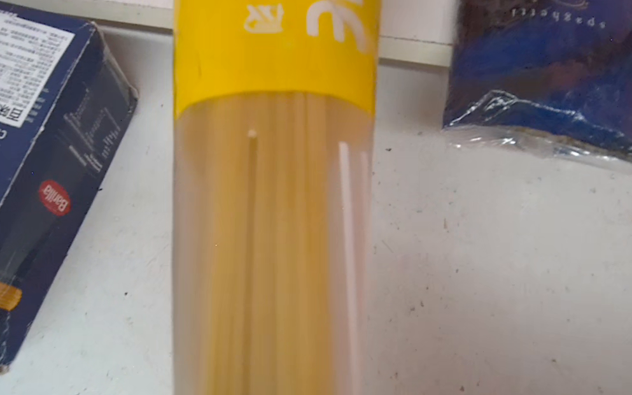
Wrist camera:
Is the point at (443,260) or is the point at (597,53) the farther one from the camera?
the point at (443,260)

Is the point at (13,164) or is the point at (428,213) the farther one from the camera?
the point at (428,213)

Is the point at (32,87) or is the point at (559,295) the farther one from the camera?
the point at (559,295)

How much is the distance from the point at (443,260) to the point at (32,87)?
26.2 centimeters

Estimate, in the real 3D scene, the distance from the point at (597,53) to the point at (428,213).
11.2 centimeters

What's the distance from my viewpoint to the point at (74,383)?
23.2 centimeters

Calculate the distance from the point at (559,295) to the point at (13,164).
31.4 centimeters

